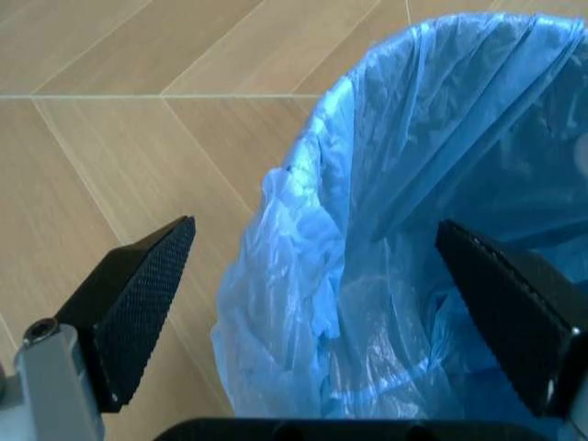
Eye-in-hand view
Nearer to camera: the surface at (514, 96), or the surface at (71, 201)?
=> The surface at (514, 96) is closest.
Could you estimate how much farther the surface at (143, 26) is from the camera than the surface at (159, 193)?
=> The surface at (143, 26) sits 9 centimeters further back.
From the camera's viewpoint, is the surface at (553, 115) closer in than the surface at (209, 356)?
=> Yes
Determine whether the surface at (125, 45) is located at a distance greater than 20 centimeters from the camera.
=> Yes
